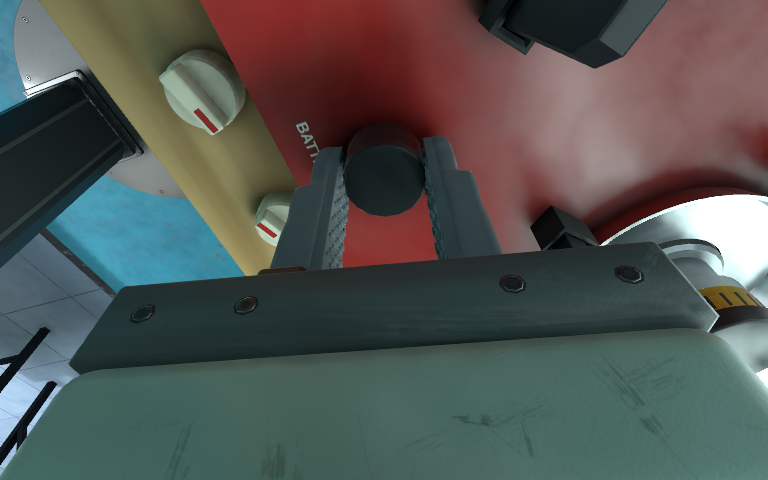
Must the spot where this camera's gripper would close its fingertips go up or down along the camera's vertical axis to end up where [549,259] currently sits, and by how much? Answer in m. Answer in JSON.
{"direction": "down", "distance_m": 0.035}

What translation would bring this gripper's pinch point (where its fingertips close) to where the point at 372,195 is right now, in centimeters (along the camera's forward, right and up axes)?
(-1.0, -0.5, -1.4)

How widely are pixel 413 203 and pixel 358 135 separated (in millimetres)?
34

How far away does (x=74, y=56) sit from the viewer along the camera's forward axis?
0.649 metres

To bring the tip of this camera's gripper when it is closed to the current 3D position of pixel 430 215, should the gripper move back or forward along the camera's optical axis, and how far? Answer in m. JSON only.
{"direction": "back", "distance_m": 0.025}

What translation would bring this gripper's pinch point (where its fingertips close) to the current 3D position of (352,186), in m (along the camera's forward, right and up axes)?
(-0.012, -0.012, -0.011)

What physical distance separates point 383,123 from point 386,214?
0.036m

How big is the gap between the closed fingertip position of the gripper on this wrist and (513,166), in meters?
0.057

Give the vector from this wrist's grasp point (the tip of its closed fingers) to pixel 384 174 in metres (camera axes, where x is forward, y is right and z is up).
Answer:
(-0.016, 0.000, -0.007)

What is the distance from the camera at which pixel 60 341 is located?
4.987 ft

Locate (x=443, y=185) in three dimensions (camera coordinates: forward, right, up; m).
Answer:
(0.123, 0.019, 0.017)

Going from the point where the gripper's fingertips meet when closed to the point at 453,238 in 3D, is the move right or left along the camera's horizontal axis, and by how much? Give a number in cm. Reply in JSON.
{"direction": "right", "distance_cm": 1.8}

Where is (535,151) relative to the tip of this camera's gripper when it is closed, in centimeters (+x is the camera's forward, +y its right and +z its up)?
(0.5, 6.5, 0.6)

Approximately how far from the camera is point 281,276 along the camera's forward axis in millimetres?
80

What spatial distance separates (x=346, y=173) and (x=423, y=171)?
0.029m

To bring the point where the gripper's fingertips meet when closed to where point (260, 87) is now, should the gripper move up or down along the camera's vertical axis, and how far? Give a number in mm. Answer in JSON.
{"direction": "up", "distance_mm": 27}

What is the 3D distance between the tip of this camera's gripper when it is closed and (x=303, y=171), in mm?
37

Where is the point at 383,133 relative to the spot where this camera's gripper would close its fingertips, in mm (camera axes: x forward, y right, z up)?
(-16, 0, 8)

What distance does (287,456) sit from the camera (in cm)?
5.1

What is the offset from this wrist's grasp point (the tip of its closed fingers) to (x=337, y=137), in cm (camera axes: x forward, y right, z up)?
(0.0, -2.0, 1.1)
